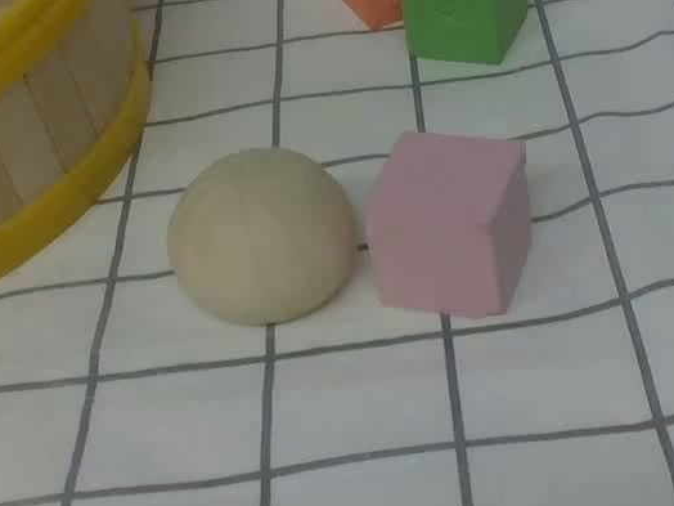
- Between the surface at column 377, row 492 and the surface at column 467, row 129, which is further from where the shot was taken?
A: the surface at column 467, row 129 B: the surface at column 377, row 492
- A
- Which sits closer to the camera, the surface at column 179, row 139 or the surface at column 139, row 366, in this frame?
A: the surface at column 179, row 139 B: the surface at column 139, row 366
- B
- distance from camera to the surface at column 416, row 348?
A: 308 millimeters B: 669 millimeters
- A
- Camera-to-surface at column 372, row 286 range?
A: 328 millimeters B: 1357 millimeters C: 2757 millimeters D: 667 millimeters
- A
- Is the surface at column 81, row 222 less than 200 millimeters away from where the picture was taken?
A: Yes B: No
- B
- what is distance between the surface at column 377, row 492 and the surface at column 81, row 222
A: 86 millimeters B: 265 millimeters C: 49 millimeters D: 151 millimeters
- D
